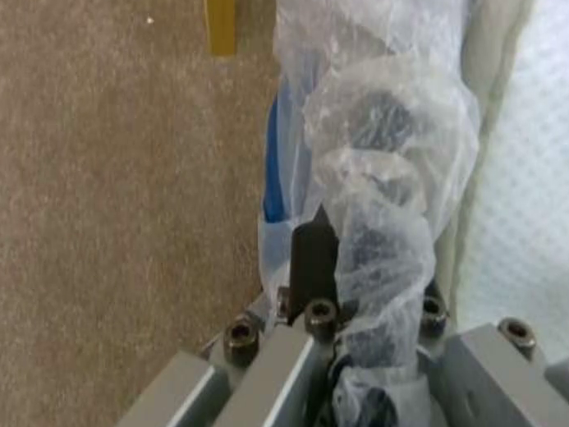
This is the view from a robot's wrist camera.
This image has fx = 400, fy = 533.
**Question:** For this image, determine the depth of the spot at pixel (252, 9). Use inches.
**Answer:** 17.1

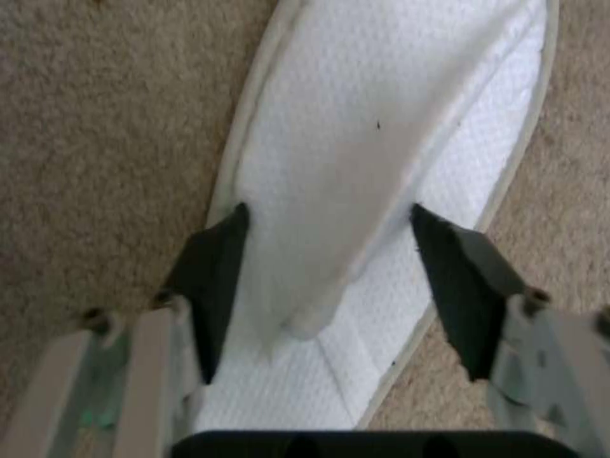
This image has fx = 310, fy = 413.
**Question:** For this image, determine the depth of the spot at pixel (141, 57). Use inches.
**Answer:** 4.8

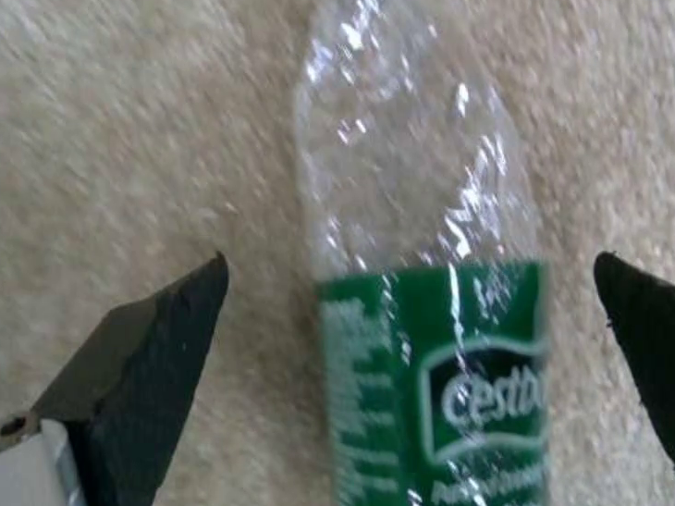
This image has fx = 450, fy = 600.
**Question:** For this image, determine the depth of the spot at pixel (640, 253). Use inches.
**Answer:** 5.9

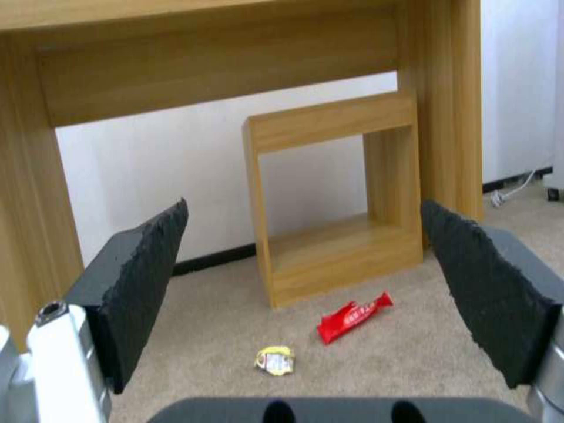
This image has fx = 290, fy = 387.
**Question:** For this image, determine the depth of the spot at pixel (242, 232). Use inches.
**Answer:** 55.1

